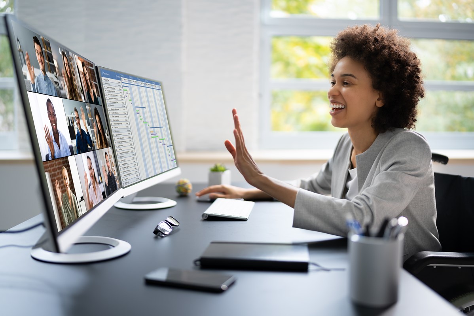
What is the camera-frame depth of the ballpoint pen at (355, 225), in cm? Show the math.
Opposite edges: (350, 214), (357, 234)
Physical size across the line of sight ≈ 3.5 cm
Apparent size = √((357 - 350)² + (234 - 214)²) = 21 px
Focal length ≈ 420 px
Distance = focal length × physical size / apparent size = 420 × 3.5 / 21 = 70.0 cm
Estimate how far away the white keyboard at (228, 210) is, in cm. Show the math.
Opposite edges: (204, 210), (251, 211)
Physical size across the line of sight ≈ 15.9 cm
Apparent size = √((251 - 204)² + (211 - 210)²) = 47 px
Distance = focal length × physical size / apparent size = 420 × 15.9 / 47 = 142.1 cm
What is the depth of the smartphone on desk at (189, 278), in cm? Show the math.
Opposite edges: (146, 274), (232, 284)
Physical size across the line of sight ≈ 16.0 cm
Apparent size = √((232 - 146)² + (284 - 274)²) = 87 px
Distance = focal length × physical size / apparent size = 420 × 16.0 / 87 = 77.2 cm
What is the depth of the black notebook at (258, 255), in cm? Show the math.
Opposite edges: (194, 260), (309, 263)
Physical size across the line of sight ≈ 23.7 cm
Apparent size = √((309 - 194)² + (263 - 260)²) = 115 px
Distance = focal length × physical size / apparent size = 420 × 23.7 / 115 = 86.6 cm
